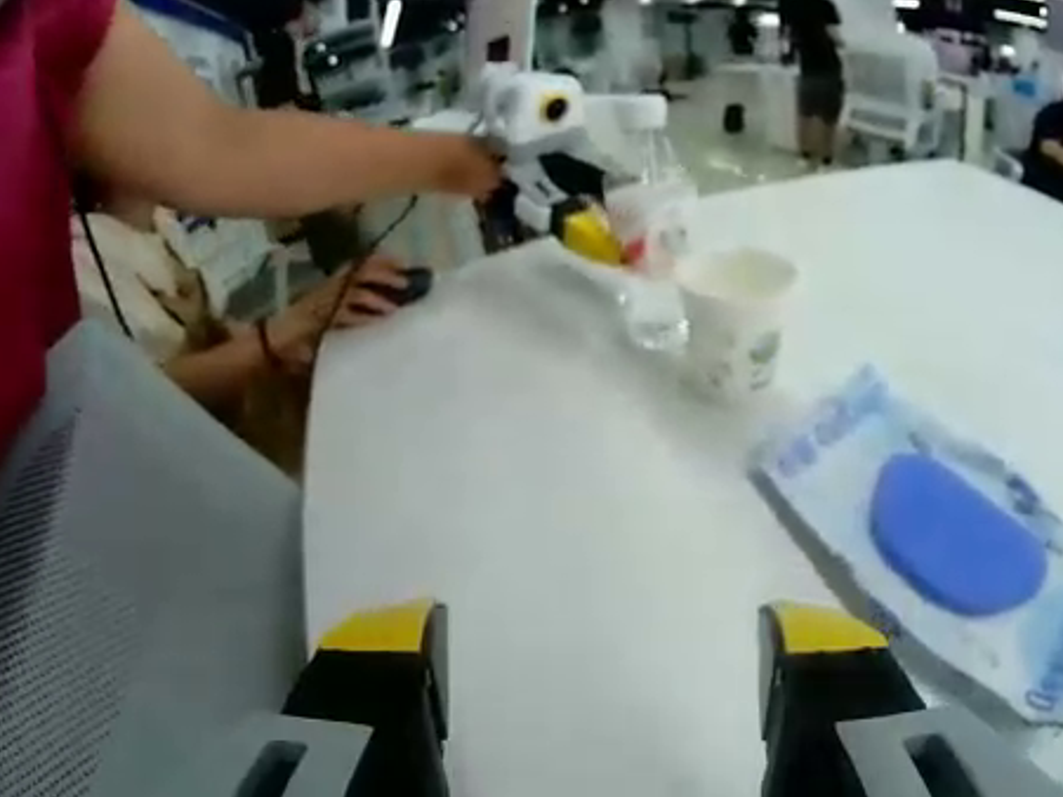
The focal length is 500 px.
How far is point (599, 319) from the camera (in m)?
0.409
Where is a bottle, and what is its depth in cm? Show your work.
Location: (651, 206)
Opposite edges: (609, 219), (687, 225)
Apparent size = sqrt((687 - 609)^2 + (225 - 219)^2) = 78 px
Physical size ≈ 5.1 cm
Depth = focal length * physical size / apparent size = 500 * 5.1 / 78 = 32.7 cm
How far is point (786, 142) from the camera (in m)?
3.707
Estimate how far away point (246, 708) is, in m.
0.158
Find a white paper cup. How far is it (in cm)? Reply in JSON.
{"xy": [741, 312], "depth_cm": 25.4}
